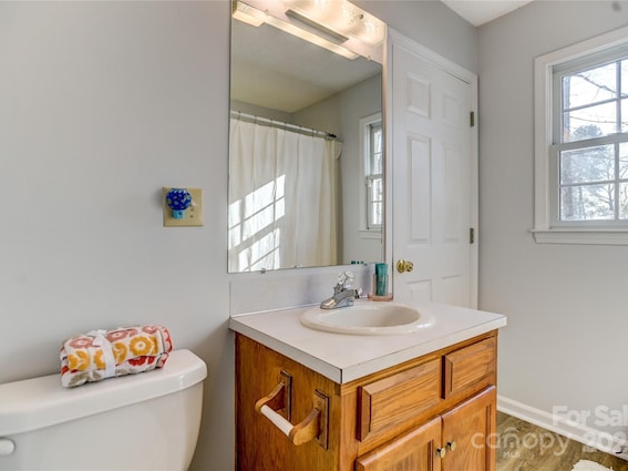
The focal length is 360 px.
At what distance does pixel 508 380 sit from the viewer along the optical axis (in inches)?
85.9

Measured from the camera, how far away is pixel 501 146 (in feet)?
7.16

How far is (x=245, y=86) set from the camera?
4.22 feet

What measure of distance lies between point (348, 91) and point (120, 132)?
3.23 ft

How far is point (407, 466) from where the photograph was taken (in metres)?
0.97

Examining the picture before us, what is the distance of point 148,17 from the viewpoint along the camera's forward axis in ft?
3.57

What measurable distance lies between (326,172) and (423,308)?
0.69 meters

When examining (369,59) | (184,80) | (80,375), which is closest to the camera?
(80,375)

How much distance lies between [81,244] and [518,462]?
6.77 ft

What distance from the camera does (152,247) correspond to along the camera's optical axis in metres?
1.09

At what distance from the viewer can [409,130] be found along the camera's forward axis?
1.86 meters

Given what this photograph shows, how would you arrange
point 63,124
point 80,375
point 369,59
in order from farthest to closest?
point 369,59
point 63,124
point 80,375

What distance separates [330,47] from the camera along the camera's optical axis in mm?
1545

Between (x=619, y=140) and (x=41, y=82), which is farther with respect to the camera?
(x=619, y=140)

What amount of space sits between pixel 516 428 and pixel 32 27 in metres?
2.69

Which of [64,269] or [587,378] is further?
[587,378]

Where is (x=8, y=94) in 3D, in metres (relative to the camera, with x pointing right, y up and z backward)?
(-0.77, 0.36, -0.90)

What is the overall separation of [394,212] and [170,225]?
108cm

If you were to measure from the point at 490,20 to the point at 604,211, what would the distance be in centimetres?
132

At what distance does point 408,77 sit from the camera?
1845 mm

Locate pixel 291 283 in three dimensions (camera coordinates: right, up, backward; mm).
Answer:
(-87, -187, -1402)

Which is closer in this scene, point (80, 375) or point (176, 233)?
point (80, 375)

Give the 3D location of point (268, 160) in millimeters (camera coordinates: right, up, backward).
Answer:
(-173, 287, -1358)
